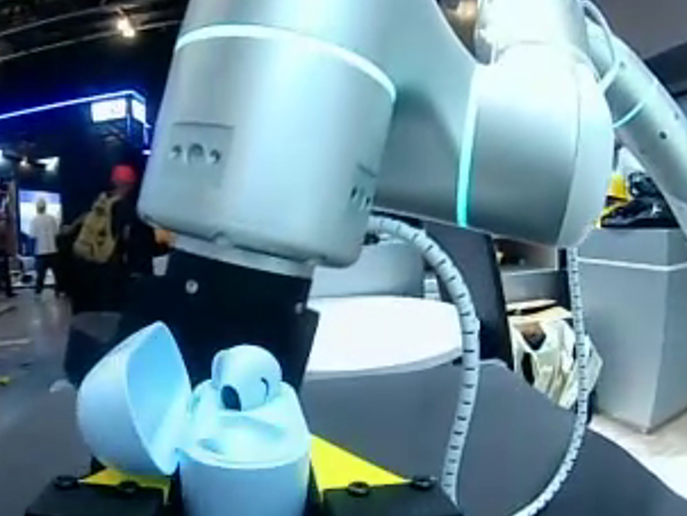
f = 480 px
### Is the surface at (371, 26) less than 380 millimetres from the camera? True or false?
true

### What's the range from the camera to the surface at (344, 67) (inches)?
about 6.4 inches

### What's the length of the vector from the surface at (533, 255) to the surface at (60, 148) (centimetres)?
about 529.9 centimetres

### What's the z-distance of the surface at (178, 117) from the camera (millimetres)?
about 163 millimetres

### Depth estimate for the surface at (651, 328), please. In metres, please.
about 1.706 metres

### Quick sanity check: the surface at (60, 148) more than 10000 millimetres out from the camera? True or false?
false

